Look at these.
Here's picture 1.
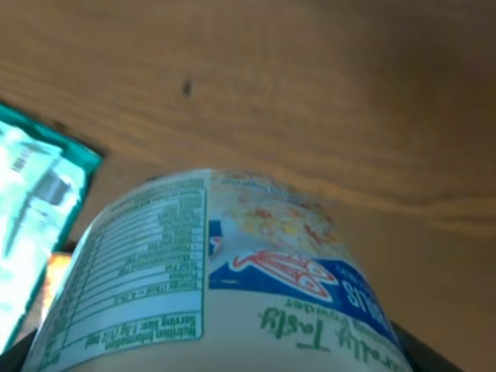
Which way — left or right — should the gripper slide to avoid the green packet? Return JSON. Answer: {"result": "right"}
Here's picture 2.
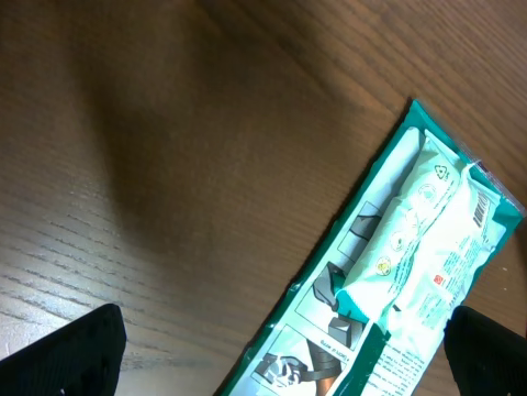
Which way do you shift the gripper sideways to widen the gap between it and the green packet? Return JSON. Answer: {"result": "left"}
